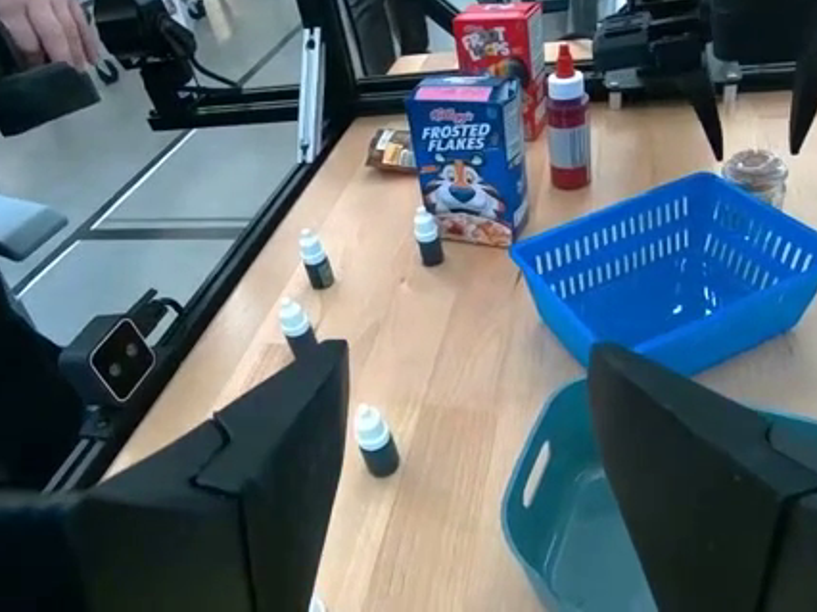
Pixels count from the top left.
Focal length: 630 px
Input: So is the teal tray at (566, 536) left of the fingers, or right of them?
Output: Right.
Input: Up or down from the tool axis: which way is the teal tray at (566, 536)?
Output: Down.
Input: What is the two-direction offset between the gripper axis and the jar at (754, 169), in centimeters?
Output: Right: 21.2 cm / down: 3.0 cm.
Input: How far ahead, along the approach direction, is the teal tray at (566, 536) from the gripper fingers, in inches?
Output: Approx. 5.3 in.
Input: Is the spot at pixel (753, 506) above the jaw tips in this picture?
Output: No.
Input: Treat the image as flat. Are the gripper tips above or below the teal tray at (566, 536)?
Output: Above.
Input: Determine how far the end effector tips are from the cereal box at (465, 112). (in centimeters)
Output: Approx. 34.2 cm.
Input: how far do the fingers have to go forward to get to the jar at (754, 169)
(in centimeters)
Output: Approx. 31.1 cm.
